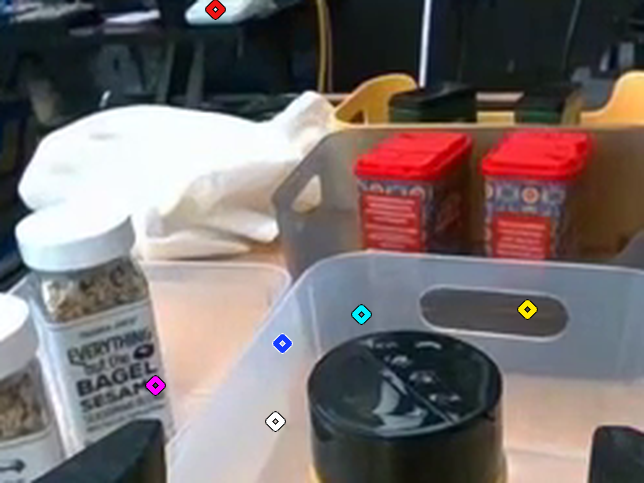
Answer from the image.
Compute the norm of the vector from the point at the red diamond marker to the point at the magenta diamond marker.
188.2 centimeters
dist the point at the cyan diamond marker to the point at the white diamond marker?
5.7 centimeters
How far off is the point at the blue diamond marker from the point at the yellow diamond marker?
10.4 centimeters
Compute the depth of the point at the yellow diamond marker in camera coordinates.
35.1 centimeters
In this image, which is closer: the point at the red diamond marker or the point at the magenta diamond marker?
The point at the magenta diamond marker
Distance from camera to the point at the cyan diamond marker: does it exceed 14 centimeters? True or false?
True
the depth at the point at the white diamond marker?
33.4 centimeters
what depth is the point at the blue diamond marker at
32.7 centimeters
